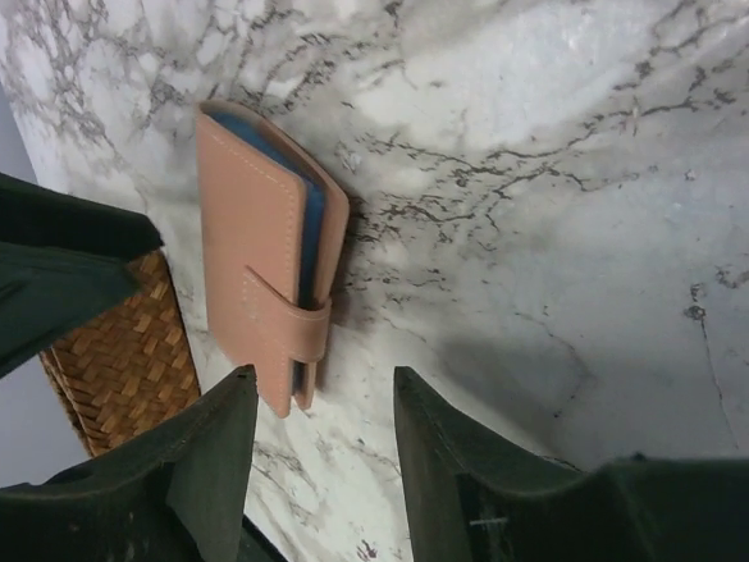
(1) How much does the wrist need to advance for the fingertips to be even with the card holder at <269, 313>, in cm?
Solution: 3.1 cm
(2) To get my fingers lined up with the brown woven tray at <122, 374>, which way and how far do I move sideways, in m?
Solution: Left by 0.138 m
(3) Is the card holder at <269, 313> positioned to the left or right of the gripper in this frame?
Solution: Left
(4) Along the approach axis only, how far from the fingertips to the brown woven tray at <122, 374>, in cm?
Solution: 9.9 cm
